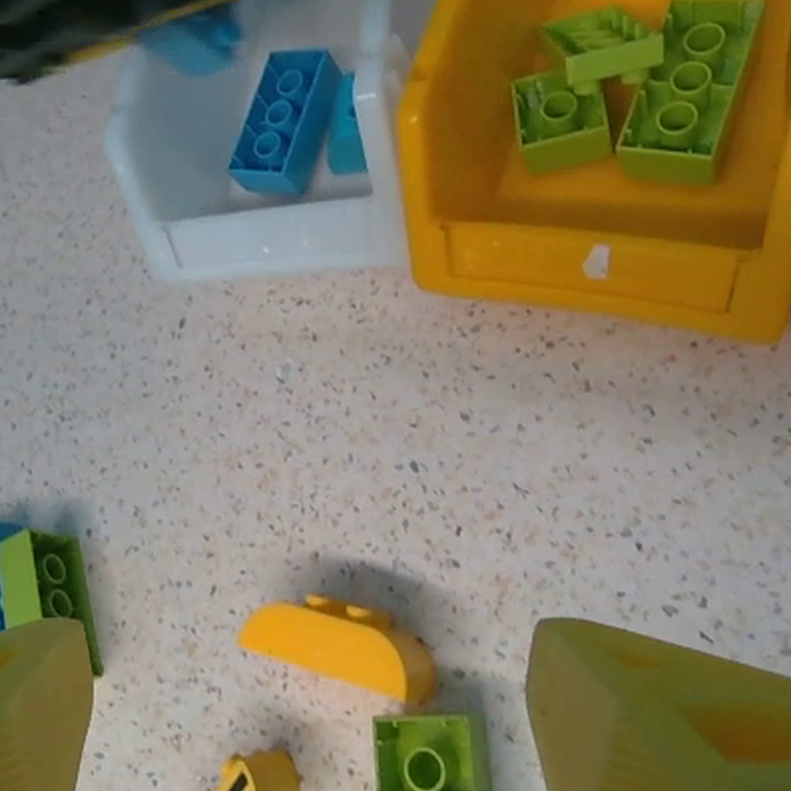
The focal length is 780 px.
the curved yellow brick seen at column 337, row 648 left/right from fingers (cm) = 1.2 to the right
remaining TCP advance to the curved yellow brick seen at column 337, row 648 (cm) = 11.9
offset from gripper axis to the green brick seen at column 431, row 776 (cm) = 4.0 to the right / 14.8 down
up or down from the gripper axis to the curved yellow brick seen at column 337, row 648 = down
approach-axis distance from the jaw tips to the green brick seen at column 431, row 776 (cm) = 9.2
